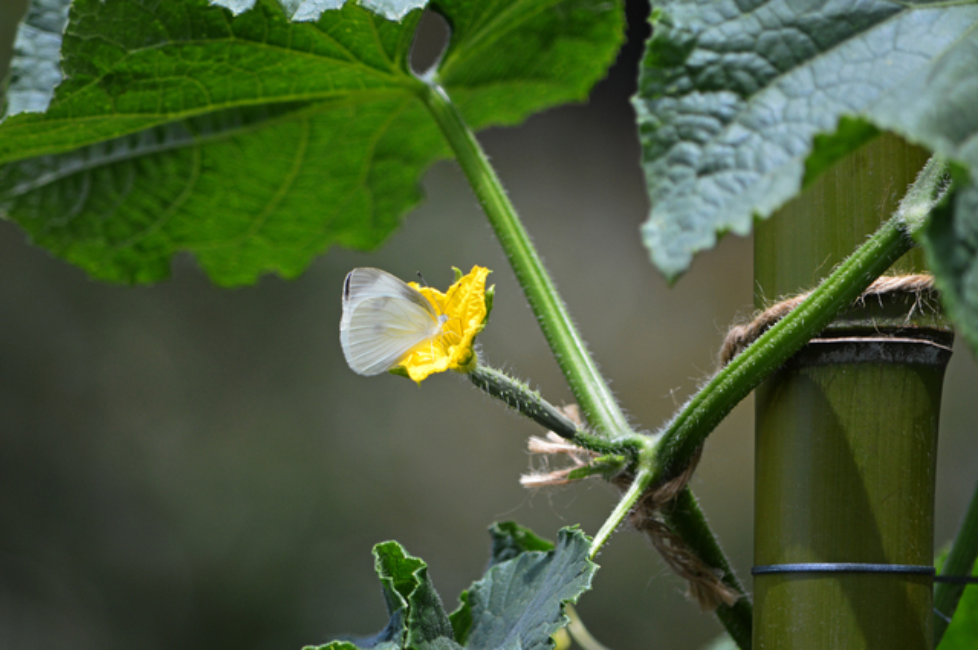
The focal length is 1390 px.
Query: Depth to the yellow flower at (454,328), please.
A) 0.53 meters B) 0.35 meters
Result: B
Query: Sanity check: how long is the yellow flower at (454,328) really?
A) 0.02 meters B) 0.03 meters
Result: B
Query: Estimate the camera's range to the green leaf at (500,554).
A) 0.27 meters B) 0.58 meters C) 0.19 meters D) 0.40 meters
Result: D
